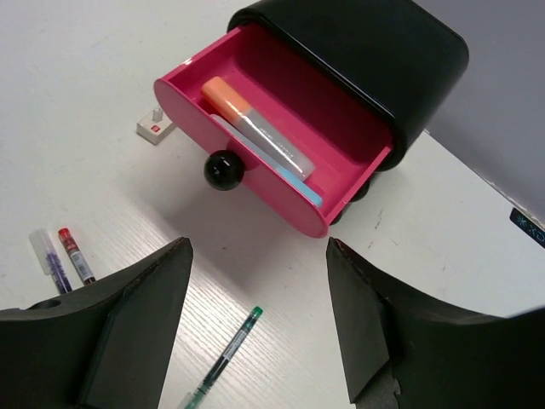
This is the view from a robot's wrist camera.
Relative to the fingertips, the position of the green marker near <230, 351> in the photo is lower.
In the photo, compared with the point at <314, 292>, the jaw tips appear higher.
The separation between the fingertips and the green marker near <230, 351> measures 0.20 m.
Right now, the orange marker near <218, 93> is 0.18 m from the gripper tips.
